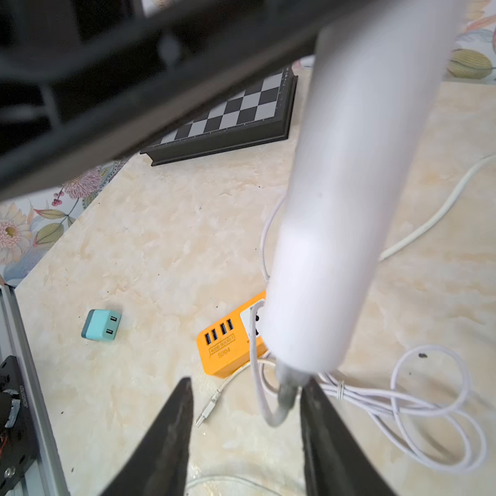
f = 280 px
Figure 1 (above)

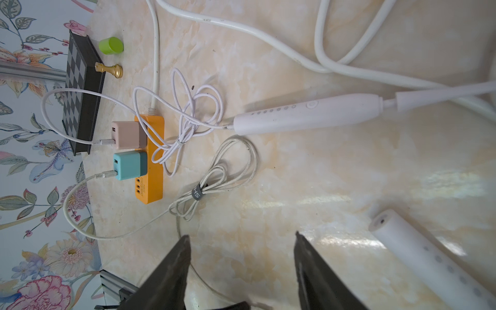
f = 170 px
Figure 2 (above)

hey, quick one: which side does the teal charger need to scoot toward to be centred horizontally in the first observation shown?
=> Right.
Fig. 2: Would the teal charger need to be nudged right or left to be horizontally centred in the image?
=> Right.
